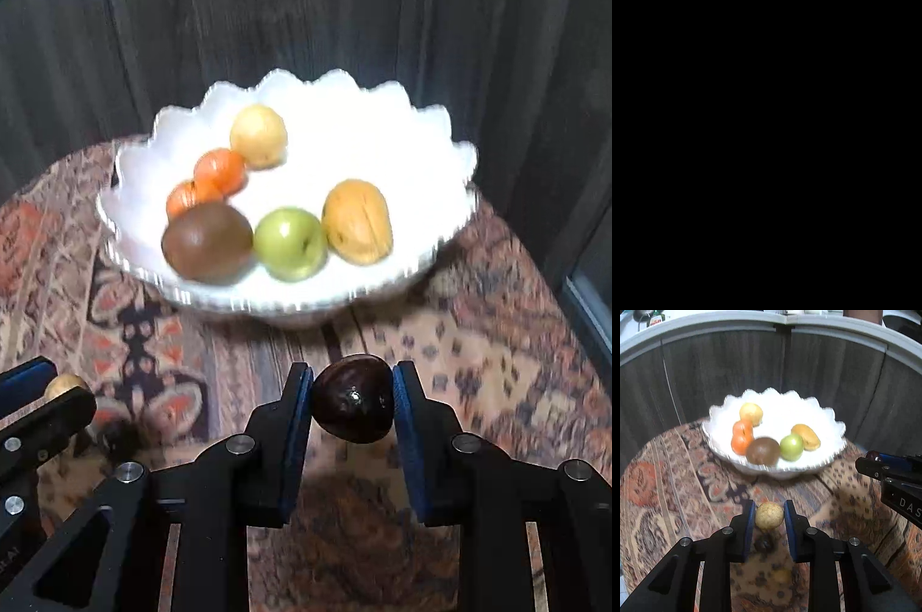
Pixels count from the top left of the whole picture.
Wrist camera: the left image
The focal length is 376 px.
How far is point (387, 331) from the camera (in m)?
0.243
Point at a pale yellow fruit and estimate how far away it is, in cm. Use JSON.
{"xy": [258, 135], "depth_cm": 30.8}
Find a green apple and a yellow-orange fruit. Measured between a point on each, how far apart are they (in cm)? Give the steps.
Green apple: at (291, 242), depth ≈ 23.5 cm
Yellow-orange fruit: at (358, 221), depth ≈ 25.4 cm
Offset across the image ≈ 4.6 cm
Depth offset = 25.4 − 23.5 = 1.9 cm
Total distance = √(offset across the image² + depth offset²) = √(4.6² + 1.9²) = 5.0 cm
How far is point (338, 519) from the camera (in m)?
0.170
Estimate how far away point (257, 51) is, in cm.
44.4
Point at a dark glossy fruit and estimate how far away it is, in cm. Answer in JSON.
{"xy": [353, 398], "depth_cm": 10.2}
